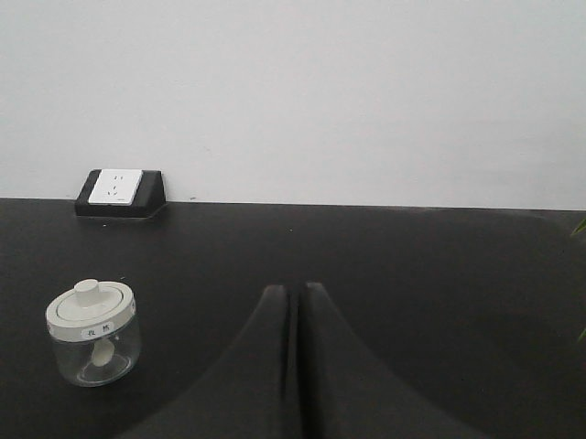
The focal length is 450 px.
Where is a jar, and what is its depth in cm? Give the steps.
Location: (92, 332)
Endpoints: (82, 280), (108, 384)
Size in the image = √((108 − 82)² + (384 − 280)²) = 107 px
Real size ≈ 10.7 cm
Depth = focal length × real size ÷ size in the image = 450 × 10.7 ÷ 107 = 45.0 cm
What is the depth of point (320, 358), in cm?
8.4
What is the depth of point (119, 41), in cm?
83.8
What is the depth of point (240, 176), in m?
0.92
